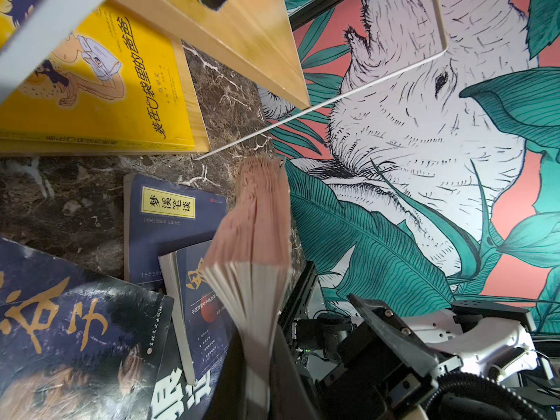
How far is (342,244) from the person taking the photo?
2.768 feet

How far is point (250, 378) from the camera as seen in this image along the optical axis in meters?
0.07

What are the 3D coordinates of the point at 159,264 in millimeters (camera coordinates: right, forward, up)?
(-151, 282, -63)

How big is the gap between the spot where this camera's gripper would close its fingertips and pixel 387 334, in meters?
0.15

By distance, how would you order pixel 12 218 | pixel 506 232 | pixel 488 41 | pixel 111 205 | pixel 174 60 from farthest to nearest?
pixel 506 232 → pixel 488 41 → pixel 174 60 → pixel 111 205 → pixel 12 218

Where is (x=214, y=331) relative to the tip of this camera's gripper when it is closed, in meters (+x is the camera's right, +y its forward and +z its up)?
(-0.080, 0.224, -0.107)

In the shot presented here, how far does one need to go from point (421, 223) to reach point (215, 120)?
65.0 cm

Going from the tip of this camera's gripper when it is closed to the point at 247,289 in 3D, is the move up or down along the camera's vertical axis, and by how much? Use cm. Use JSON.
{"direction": "up", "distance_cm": 2.3}

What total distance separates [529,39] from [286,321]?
2.750 feet

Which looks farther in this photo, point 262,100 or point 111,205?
point 262,100

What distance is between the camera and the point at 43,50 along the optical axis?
0.260 feet

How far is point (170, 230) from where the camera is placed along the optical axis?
30.7 centimetres

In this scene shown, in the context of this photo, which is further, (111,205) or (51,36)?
(111,205)

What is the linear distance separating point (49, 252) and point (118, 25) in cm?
23.2

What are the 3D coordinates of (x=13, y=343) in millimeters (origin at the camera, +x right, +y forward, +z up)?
(-181, 144, -85)

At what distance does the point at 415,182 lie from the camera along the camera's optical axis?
2.389ft

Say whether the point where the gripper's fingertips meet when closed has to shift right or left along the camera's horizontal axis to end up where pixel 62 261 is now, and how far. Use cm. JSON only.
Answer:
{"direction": "left", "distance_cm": 16.1}

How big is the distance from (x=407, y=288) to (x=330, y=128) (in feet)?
1.77

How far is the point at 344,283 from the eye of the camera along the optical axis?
87.5cm

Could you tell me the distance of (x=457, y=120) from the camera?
2.182 ft

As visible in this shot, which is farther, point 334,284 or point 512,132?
point 334,284

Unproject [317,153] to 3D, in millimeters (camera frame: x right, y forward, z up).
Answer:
(120, 799, 178)

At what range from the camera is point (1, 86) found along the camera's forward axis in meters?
0.09

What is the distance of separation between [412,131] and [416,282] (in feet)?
1.43

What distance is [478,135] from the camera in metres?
0.66

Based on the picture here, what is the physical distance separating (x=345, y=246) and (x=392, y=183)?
244 millimetres

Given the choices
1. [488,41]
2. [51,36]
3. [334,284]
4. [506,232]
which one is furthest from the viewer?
[334,284]
